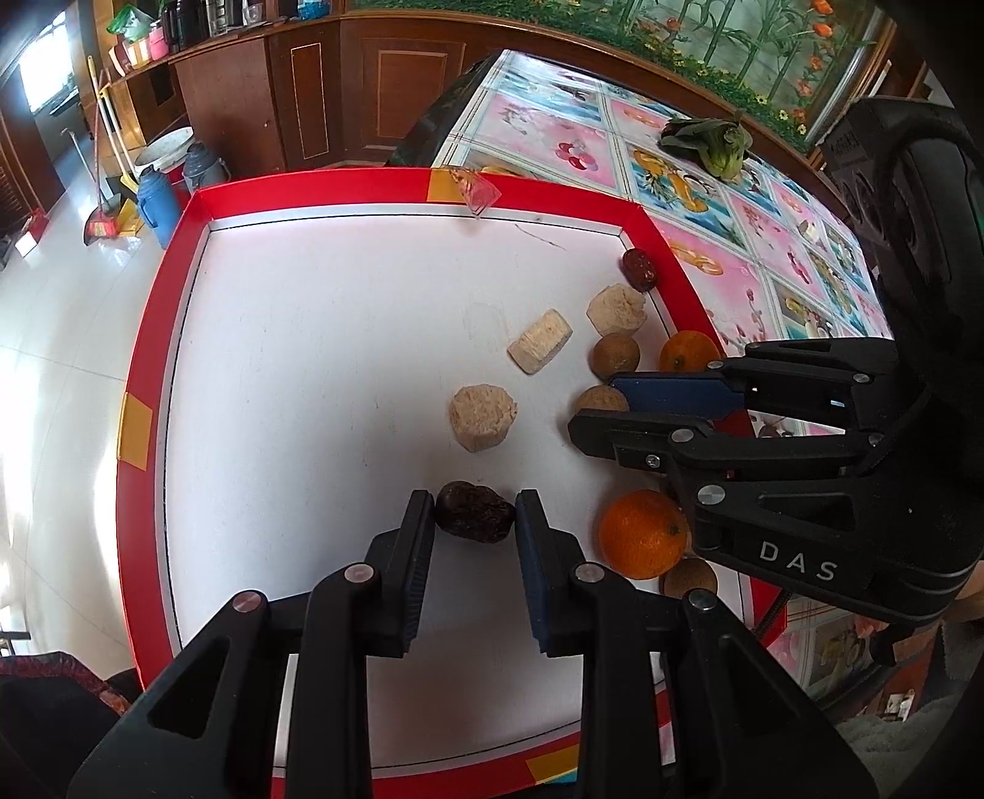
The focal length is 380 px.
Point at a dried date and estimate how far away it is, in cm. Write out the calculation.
Location: (474, 513)
Edge pixels: (467, 539), (481, 485)
Size in pixels = sqrt((481 - 467)^2 + (539 - 485)^2) = 56 px
True size ≈ 1.8 cm
Depth = focal length * true size / size in pixels = 380 * 1.8 / 56 = 12.2 cm
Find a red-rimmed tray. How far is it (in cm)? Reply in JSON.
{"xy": [184, 259], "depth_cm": 13.0}
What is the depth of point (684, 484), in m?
0.085
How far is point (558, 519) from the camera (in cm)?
13.8
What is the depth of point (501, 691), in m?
0.109
